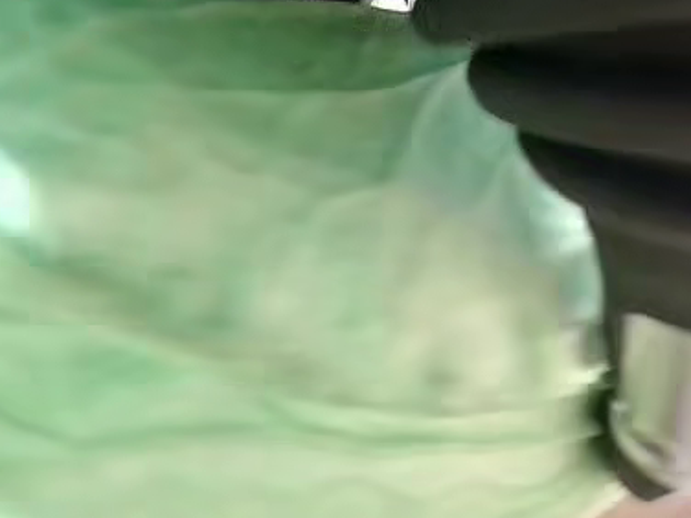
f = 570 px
Between the point at [366, 175] and the point at [72, 438], the greater distance from the camera belongs to the point at [366, 175].
The camera sees the point at [397, 208] at a depth of 0.106 m.
From the point at [633, 241] to the point at [414, 390] it is 0.039 m.
Out of the point at [278, 392] and the point at [633, 241], the one further from the camera is the point at [278, 392].
Along the camera's viewing axis, the point at [414, 390] is 0.093 m out.
